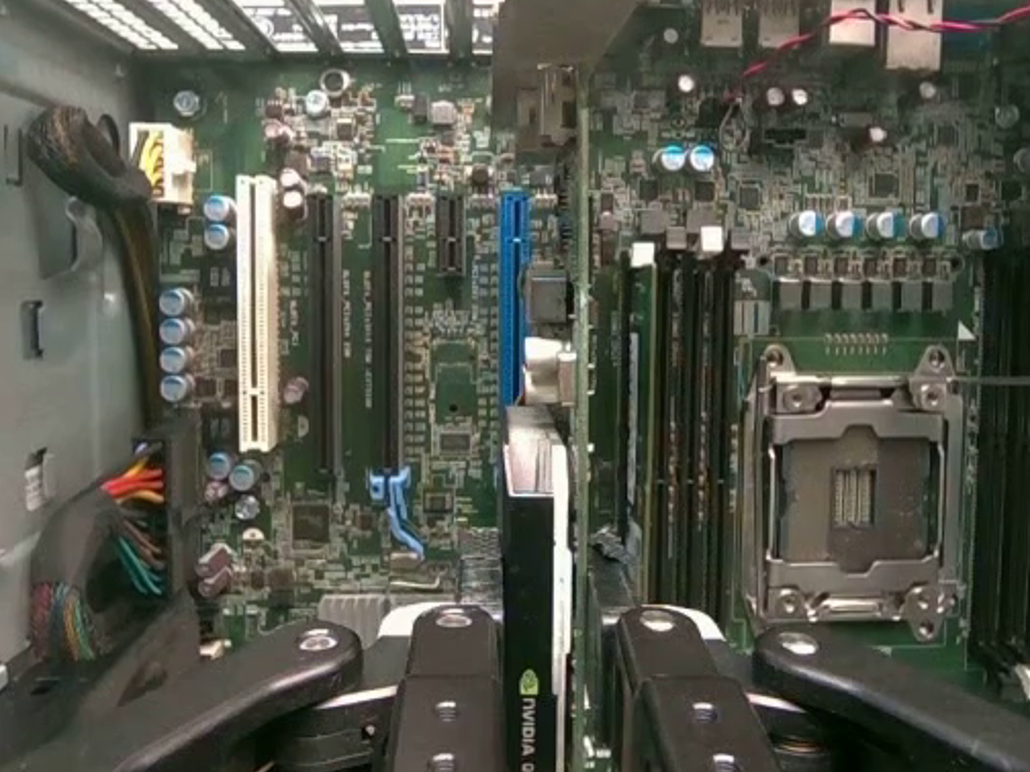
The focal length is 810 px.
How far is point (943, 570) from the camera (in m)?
0.27
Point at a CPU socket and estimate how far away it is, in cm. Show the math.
Position in the image: (861, 470)
Edge pixels: (858, 376), (858, 619)
Span in the image = 619 - 376 = 243 px
Physical span ≈ 8.3 cm
Depth = focal length * physical span / span in the image = 810 * 8.3 / 243 = 27.7 cm
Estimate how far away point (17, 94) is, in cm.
19.3
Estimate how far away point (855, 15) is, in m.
0.21
